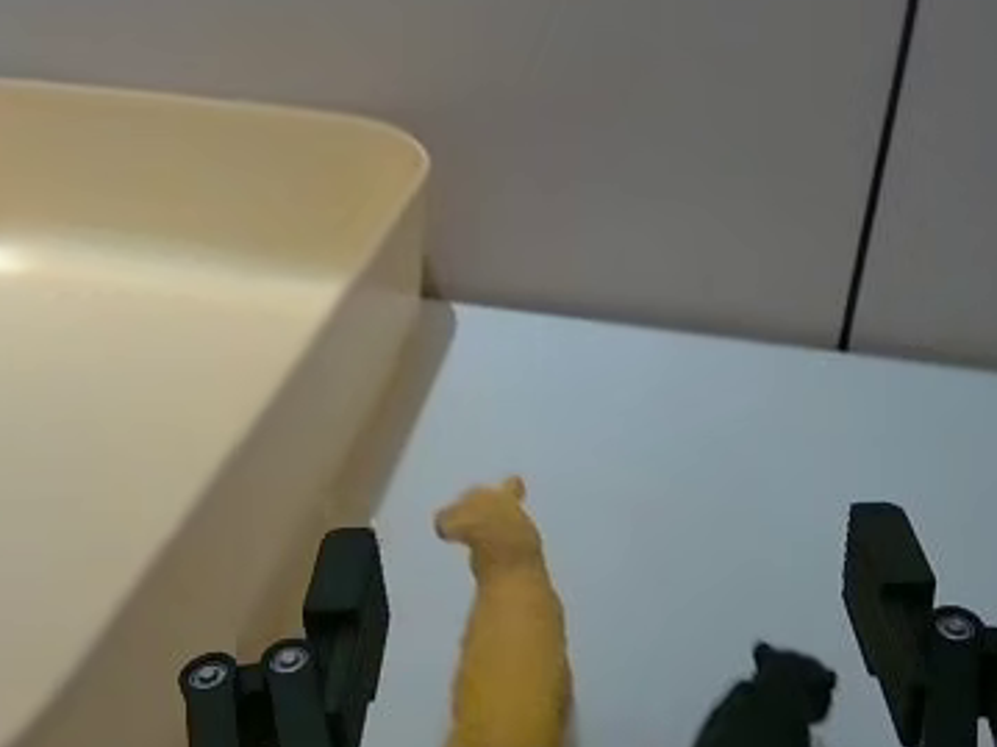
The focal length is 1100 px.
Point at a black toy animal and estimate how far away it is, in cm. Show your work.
Position in the image: (767, 715)
Opposite edges: (718, 703), (813, 736)
Size in the image = sqrt((813 - 718)**2 + (736 - 703)**2) = 101 px
Actual size ~ 2.7 cm
Distance = focal length * actual size / size in the image = 1100 * 2.7 / 101 = 29.4 cm
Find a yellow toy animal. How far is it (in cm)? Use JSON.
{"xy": [506, 640], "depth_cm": 25.7}
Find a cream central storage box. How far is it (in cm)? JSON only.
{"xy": [259, 179], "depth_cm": 46.3}
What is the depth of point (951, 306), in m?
0.454
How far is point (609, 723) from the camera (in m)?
0.305
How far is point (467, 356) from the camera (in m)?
0.453
